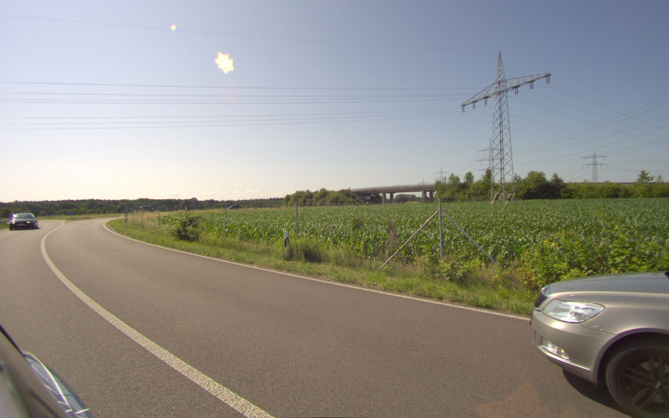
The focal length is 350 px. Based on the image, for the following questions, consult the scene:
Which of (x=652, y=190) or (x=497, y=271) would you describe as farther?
(x=652, y=190)

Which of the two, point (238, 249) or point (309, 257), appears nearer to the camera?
point (309, 257)

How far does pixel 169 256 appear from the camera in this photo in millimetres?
12569

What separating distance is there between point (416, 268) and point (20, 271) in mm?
11231

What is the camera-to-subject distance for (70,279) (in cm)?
809

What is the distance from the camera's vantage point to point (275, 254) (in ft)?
37.3

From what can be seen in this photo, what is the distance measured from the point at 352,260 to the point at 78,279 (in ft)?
22.1

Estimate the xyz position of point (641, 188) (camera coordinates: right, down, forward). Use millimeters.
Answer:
(68454, -4035, 76191)

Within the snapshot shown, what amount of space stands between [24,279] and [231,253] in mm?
5292

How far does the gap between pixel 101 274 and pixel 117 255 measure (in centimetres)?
455

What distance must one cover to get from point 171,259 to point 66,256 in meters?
4.28

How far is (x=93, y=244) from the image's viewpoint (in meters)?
17.4

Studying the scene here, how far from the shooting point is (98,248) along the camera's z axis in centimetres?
1551

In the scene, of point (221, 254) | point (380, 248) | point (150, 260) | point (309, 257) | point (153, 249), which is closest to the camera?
point (309, 257)

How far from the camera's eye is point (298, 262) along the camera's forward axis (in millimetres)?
10451

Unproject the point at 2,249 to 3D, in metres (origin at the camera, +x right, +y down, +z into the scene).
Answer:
(-14.35, 1.76, 15.28)

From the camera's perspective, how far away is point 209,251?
13407mm

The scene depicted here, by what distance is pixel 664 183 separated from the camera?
73.5m

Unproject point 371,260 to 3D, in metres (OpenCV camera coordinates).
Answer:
(1.14, 1.38, 9.45)

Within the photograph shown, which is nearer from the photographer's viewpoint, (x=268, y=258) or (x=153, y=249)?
(x=268, y=258)

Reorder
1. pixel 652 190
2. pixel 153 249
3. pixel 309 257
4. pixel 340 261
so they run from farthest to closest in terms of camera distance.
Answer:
pixel 652 190 → pixel 153 249 → pixel 309 257 → pixel 340 261

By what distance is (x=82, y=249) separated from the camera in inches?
585

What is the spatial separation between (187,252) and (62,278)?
19.5ft
